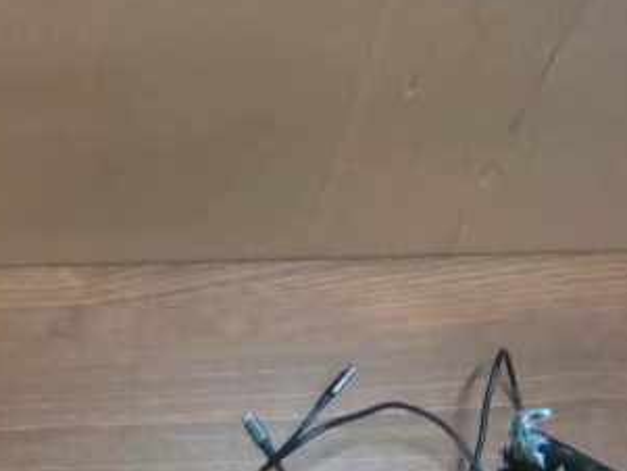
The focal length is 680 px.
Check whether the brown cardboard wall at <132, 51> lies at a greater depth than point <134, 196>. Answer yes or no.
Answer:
no
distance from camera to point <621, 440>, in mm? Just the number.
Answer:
652
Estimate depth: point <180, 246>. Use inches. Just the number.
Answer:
25.9
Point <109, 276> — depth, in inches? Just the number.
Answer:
25.8
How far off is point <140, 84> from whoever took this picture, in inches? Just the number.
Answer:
19.2
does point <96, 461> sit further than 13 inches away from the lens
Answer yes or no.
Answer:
yes
